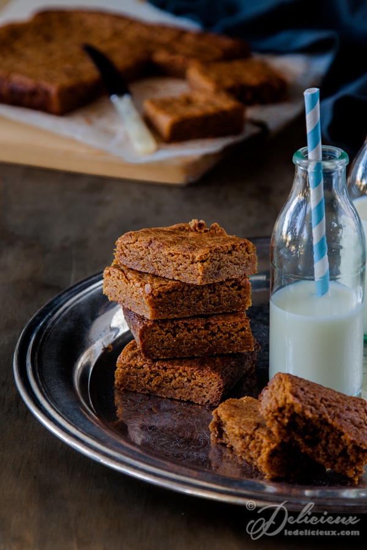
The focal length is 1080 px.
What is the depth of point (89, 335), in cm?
71.8
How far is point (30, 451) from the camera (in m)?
0.616
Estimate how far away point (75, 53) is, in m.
1.256
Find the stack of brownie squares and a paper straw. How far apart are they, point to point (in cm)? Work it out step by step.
Stack of brownie squares: at (184, 311), depth ≈ 64.1 cm
Paper straw: at (316, 190), depth ≈ 61.1 cm
Offset across the image ≈ 10.2 cm
Depth offset = 64.1 − 61.1 = 3.0 cm
Total distance = √(offset across the image² + depth offset²) = √(10.2² + 3.0²) = 10.6 cm
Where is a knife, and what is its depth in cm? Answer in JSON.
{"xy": [123, 101], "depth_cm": 110.3}
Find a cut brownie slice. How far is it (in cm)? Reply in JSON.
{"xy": [173, 294], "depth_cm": 63.5}
